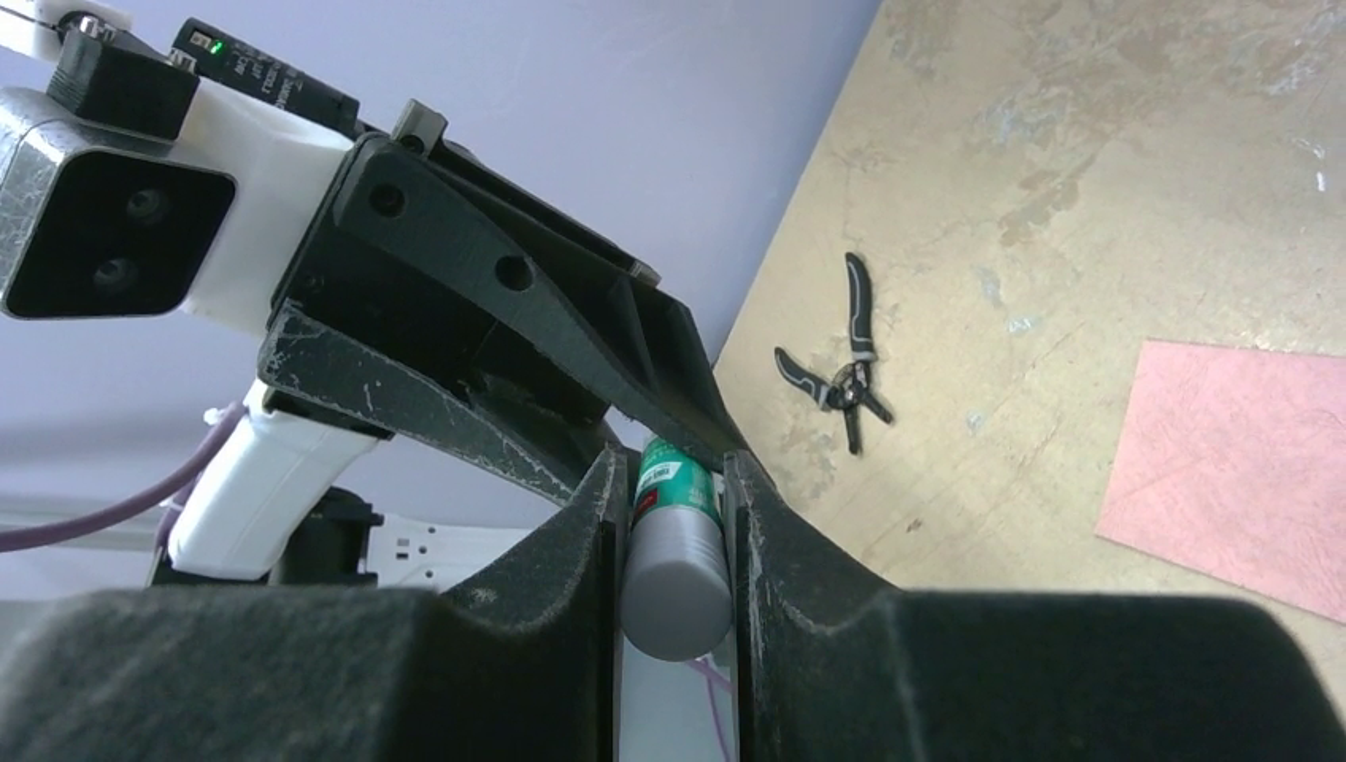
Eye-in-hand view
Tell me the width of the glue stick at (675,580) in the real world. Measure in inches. I'd estimate 0.7 in.
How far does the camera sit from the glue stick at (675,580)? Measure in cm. It's 11.9 cm away.
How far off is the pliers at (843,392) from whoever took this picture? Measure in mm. The pliers at (843,392) sits about 581 mm away.
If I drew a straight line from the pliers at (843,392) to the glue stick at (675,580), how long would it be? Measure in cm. I'd say 48.2 cm.
